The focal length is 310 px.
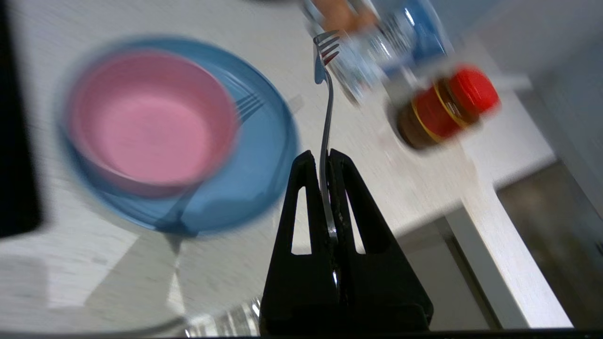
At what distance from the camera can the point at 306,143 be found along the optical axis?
1.259ft

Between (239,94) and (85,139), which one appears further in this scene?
(239,94)

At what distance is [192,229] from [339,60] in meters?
0.34

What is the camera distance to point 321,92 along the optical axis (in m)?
0.45

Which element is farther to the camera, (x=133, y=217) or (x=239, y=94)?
(x=239, y=94)

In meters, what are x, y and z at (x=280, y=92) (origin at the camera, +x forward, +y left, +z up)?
(0.409, 0.028, 0.108)

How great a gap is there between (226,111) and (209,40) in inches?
5.95

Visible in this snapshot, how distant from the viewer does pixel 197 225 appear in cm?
27.3

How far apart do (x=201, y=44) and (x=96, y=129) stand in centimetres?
14.8

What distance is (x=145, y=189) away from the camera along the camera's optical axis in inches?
9.92

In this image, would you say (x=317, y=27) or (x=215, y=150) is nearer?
(x=215, y=150)

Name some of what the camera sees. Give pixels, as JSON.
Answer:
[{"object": "plate", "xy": [264, 160]}, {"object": "fork", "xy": [327, 118]}]

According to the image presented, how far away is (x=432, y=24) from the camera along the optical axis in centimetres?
49.1

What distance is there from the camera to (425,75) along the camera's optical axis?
57.2 cm

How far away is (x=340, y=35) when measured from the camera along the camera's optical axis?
48.9cm

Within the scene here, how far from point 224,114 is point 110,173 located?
11.5 centimetres

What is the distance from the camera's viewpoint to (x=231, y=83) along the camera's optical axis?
1.214 feet

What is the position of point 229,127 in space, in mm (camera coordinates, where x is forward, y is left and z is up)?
(297, 69, 44)
